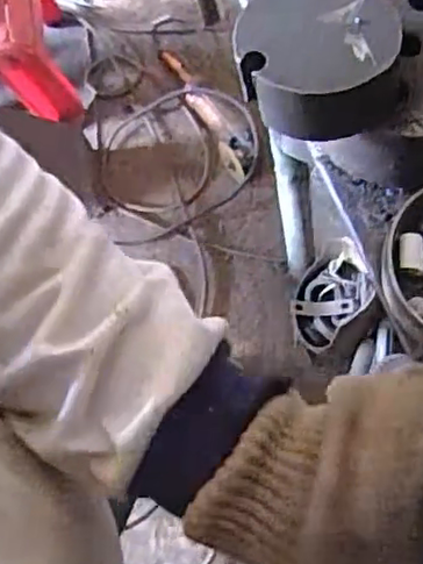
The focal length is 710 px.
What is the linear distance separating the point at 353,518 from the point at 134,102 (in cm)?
139.1

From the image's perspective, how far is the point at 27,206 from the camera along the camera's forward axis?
10.98 inches

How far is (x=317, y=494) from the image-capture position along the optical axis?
24.8 centimetres

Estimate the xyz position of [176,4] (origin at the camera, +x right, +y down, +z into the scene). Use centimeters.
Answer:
(-7.8, -64.6, 165.7)

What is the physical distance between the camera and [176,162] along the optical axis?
1.496m

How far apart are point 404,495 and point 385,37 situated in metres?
0.189

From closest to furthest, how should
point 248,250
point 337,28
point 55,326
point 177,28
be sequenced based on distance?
point 55,326, point 337,28, point 248,250, point 177,28

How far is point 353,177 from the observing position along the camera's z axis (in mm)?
361

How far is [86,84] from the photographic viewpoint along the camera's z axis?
155.6 cm

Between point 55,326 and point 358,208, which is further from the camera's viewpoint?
point 358,208

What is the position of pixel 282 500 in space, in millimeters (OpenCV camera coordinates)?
(26, 77, 253)

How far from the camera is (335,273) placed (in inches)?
47.48

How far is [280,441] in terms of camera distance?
0.264 metres

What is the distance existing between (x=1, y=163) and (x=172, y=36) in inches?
55.42

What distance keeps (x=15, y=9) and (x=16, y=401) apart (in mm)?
1428

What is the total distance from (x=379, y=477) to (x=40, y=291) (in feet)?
0.448

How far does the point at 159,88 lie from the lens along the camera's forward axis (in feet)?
5.141

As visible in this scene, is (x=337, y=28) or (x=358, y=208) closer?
(x=337, y=28)

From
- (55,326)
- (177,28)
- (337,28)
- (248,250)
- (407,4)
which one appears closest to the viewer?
(55,326)

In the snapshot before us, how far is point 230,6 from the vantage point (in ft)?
5.579

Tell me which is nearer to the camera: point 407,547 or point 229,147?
point 407,547

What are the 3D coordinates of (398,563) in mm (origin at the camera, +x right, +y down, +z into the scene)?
(63, 94, 235)
